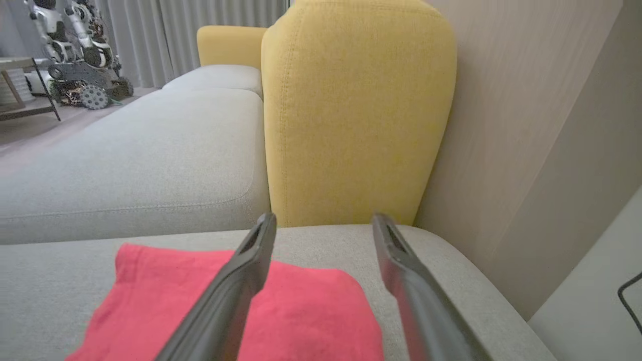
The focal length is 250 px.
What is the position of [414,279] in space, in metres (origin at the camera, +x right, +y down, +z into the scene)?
(0.029, 0.024, 0.076)

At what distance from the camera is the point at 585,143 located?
27.6 cm

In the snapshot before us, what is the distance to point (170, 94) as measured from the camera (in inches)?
42.68

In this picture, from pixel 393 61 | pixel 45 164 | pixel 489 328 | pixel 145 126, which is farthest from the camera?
pixel 145 126

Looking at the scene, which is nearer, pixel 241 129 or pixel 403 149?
pixel 403 149

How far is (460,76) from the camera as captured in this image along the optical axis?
0.40m

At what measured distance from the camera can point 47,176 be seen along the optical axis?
0.47 meters

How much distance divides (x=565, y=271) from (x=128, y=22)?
3.95m

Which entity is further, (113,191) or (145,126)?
(145,126)

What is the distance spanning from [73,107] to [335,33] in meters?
2.95

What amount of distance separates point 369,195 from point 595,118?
30.6 centimetres

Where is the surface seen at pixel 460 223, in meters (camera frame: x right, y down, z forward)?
(0.241, 0.041, 0.428)

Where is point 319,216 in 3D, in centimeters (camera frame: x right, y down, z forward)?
(-0.5, 3.0, 46.6)

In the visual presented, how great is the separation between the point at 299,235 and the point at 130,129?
0.65 m

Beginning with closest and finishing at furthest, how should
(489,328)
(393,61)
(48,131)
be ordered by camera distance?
1. (489,328)
2. (393,61)
3. (48,131)

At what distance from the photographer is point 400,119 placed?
39.2 cm

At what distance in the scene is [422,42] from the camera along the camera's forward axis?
1.147 feet

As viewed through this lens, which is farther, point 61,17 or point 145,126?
point 61,17

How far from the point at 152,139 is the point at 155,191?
240 millimetres

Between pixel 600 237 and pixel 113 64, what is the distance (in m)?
3.29

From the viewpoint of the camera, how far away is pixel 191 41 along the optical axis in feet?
9.33

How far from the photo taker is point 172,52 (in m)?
2.85

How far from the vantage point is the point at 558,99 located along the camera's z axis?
0.27 meters
